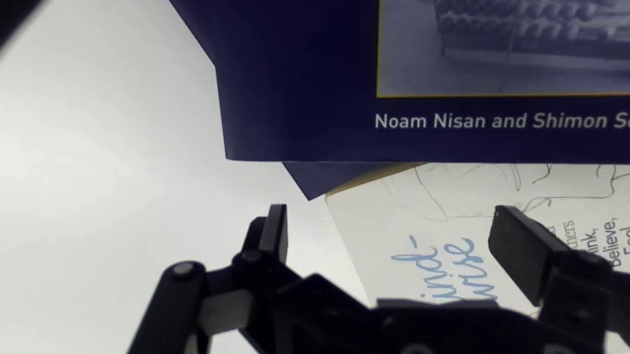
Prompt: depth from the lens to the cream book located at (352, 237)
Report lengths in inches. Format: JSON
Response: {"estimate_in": 8.3}

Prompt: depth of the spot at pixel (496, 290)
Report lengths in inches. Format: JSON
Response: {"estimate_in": 8.4}

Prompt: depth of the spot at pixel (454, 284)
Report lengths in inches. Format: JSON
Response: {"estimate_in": 8.5}

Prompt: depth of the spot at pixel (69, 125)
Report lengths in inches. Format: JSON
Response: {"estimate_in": 8.9}

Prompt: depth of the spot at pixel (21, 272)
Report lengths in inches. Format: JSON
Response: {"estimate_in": 10.8}

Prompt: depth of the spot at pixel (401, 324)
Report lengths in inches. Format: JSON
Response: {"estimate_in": 3.2}

